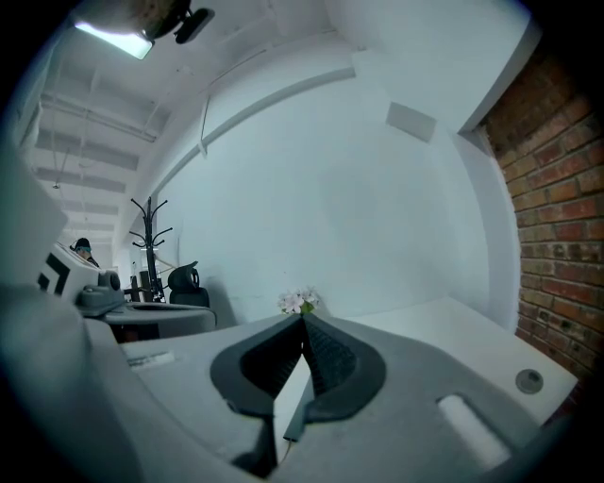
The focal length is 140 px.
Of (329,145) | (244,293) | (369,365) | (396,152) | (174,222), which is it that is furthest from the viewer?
(174,222)

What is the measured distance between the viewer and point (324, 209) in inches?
26.86

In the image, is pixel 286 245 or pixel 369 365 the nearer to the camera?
pixel 369 365

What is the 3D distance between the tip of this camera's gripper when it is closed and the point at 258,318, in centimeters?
83.0

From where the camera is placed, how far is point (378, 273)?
58.9 centimetres

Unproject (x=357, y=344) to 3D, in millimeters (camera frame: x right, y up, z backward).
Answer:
(28, -53, -61)

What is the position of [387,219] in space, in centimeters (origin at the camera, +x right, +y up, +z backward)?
(38.5, 9.5, -58.8)

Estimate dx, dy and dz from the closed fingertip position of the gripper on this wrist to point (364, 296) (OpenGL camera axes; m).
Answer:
(0.294, -0.207, -0.496)

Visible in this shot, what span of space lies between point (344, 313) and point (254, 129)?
4.298ft

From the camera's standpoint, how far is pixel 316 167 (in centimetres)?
70.4

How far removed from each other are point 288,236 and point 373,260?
16.93 inches

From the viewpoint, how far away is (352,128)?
0.647m

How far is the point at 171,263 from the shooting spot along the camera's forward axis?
3.739 feet

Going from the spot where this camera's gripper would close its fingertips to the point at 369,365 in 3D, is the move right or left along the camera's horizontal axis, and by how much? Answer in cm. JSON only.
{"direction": "right", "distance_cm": 3.4}

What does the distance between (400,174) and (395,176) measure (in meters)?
0.031

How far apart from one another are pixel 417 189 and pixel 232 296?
1208mm

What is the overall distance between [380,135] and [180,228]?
168.5cm

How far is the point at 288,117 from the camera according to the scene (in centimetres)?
77.7

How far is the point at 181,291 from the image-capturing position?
2.457 ft

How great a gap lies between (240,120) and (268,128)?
13.50 inches

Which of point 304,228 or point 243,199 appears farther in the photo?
point 243,199

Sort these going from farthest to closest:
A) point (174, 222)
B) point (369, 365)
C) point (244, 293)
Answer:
point (174, 222), point (244, 293), point (369, 365)

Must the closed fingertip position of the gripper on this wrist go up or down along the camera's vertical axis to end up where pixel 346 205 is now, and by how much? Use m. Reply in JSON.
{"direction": "up", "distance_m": 0.220}

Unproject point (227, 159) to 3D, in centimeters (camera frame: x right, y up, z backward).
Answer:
(-56.2, 60.8, -92.2)

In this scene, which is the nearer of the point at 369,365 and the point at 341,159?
the point at 369,365

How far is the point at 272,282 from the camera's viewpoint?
29.65 inches

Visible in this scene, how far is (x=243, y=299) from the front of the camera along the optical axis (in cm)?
81.5
